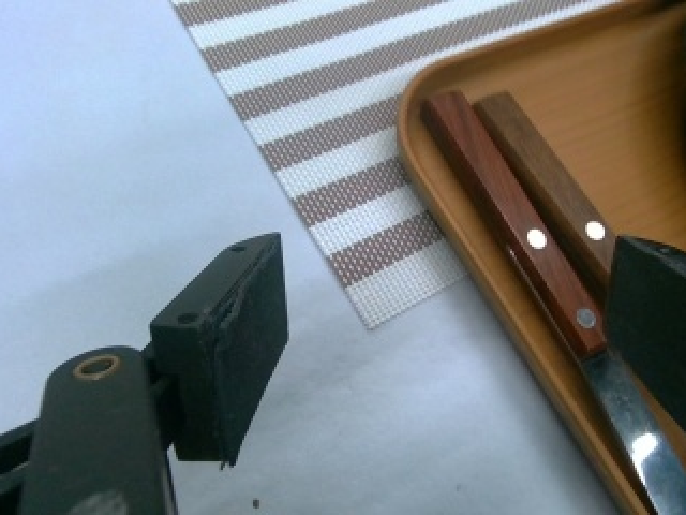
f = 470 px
**Judging by the image, how wide do you think the wooden handle at pixel (476, 159) is? Roughly is fine.**
14 mm

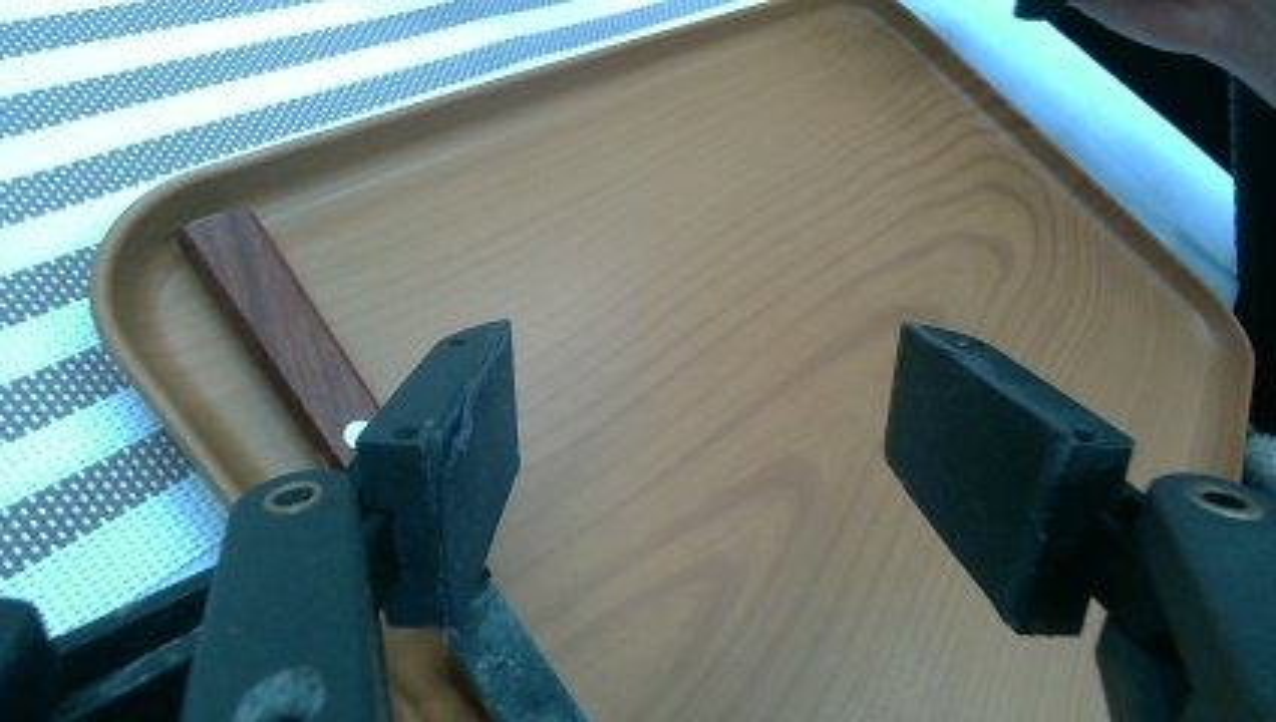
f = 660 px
**Judging by the image, how wide do you think the dark wooden handle at pixel (227, 245) is? Roughly is fine.**
14 mm

